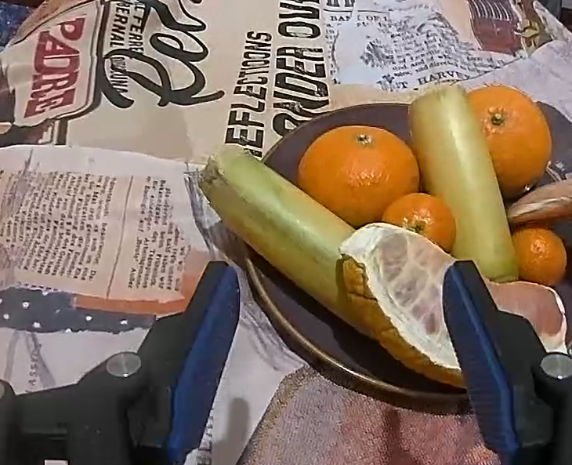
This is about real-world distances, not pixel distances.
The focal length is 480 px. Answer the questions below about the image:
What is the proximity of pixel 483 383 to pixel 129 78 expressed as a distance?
319mm

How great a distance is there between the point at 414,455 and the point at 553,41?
45.8 centimetres

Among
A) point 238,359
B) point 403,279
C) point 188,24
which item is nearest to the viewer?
point 403,279

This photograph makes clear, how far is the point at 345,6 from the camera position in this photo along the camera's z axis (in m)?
0.464

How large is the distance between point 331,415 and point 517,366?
0.421ft

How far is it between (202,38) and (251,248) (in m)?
0.263

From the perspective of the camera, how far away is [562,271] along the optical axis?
213 mm

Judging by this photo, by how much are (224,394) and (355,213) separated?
0.101m

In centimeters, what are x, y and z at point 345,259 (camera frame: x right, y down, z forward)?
(2.2, 1.0, 18.1)

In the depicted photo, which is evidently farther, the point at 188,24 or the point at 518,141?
the point at 188,24

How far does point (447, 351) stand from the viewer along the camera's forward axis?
16.8 cm

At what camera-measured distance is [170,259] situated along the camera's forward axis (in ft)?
0.774

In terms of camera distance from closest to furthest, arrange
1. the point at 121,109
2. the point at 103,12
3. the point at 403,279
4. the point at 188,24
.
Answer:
the point at 403,279 → the point at 121,109 → the point at 103,12 → the point at 188,24

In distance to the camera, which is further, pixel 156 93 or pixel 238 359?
pixel 156 93

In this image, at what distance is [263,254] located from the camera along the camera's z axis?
0.698 feet

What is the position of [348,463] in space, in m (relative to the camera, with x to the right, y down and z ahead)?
(0.022, 0.095, 0.180)

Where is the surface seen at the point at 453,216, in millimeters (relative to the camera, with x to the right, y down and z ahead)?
(76, -6, 213)

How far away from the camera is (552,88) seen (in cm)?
36.5

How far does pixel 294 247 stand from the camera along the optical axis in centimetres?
20.3

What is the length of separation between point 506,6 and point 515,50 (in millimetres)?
123

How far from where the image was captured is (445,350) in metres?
0.168

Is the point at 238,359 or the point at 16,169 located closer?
the point at 238,359

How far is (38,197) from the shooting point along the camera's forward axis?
24.2cm
